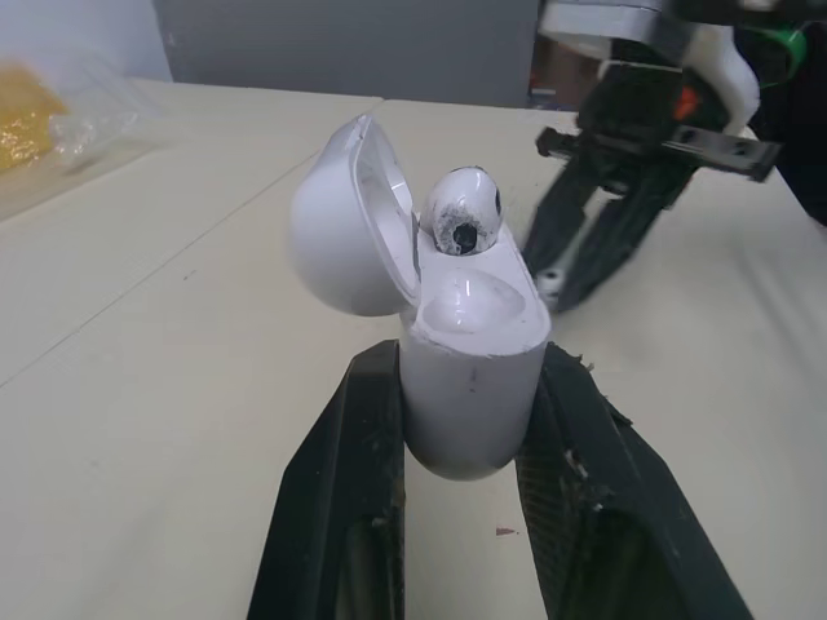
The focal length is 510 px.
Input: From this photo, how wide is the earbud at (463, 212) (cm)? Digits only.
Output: 1.2
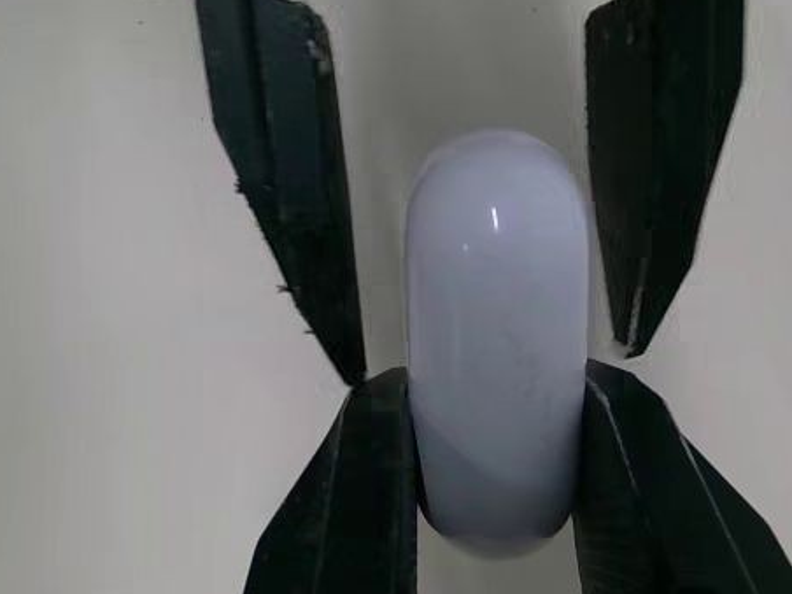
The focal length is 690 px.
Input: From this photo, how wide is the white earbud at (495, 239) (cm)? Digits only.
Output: 2.0
